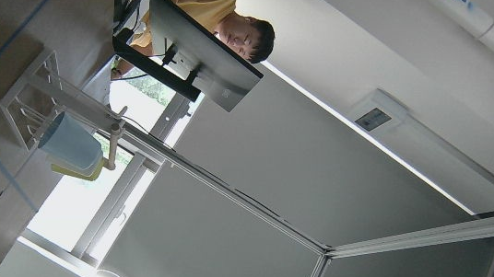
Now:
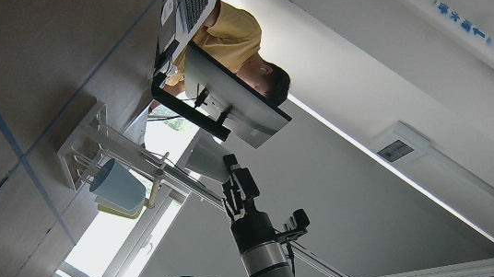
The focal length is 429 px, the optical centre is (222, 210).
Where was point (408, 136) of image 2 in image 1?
[386, 104]
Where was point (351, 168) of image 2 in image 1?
[329, 138]
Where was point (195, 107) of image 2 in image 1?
[163, 65]
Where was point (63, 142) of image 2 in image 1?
[5, 92]
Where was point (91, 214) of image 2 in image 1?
[53, 179]
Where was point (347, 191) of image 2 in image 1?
[325, 161]
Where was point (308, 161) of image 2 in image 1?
[285, 130]
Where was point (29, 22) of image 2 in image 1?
out of view
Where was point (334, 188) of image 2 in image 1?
[311, 157]
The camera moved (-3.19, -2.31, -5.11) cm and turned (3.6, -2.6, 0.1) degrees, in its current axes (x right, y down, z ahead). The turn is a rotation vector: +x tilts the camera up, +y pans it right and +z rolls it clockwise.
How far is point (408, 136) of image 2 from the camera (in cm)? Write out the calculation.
Match in image 1: (386, 104)
Lens distortion: small
Corrected for the turn = (386, 104) rotated by (-3.6, 2.6, -0.1) degrees = (406, 130)
Parallax in y = 130 − 136 = -6 px, too small to triangulate
Depth ≈ 255.5 cm
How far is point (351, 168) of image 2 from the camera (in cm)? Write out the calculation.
Match in image 1: (329, 138)
Lens distortion: small
Corrected for the turn = (329, 138) rotated by (-3.6, 2.6, -0.1) degrees = (349, 165)
Parallax in y = 165 − 168 = -3 px, too small to triangulate
Depth ≈ 301.9 cm
